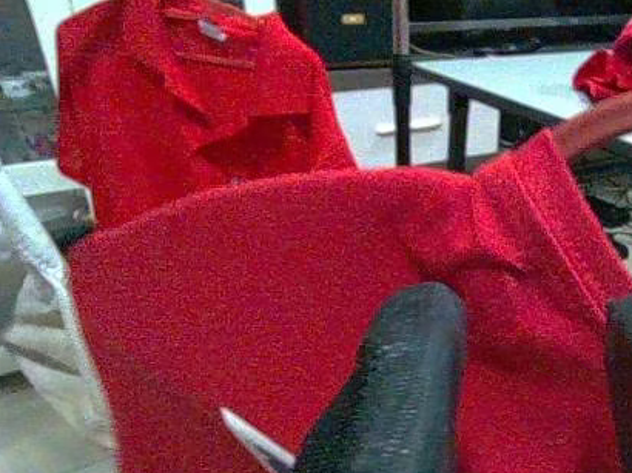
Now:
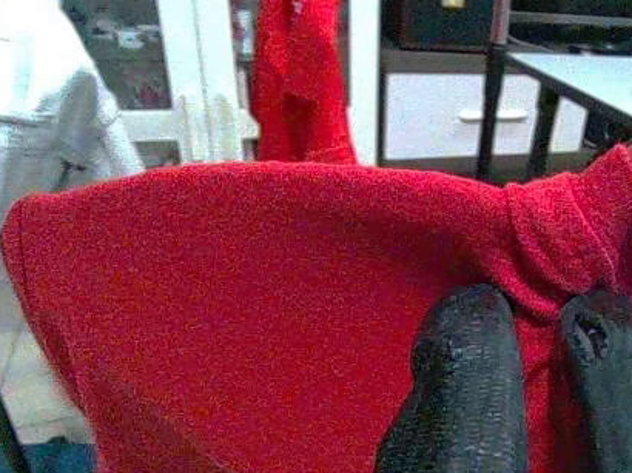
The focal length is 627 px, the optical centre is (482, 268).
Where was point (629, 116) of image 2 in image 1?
[539, 111]
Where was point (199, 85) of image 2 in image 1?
hidden
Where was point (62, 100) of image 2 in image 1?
out of view
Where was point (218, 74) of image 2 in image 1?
hidden
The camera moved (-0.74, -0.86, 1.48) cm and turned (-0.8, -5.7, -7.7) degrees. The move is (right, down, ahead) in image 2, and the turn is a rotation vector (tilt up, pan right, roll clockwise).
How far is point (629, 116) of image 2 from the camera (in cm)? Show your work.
In image 1: (539, 111)
Lens distortion: small
Corrected for the turn = (539, 111) rotated by (0.8, 5.7, 7.7) degrees = (624, 113)
Parallax in x = 624 - 629 = -5 px, too small to triangulate
Estimated depth ≈ 75.6 cm
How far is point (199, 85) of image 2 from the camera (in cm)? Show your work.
In image 1: hidden, so can't triangulate
Estimated depth ≈ 124.9 cm
